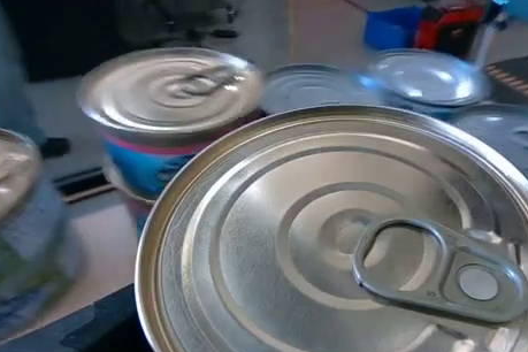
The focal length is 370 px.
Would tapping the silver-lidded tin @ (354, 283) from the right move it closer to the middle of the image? yes
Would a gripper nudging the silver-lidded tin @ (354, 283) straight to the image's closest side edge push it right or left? right
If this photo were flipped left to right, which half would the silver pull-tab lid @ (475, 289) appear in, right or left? left
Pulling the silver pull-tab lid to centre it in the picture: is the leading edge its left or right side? left
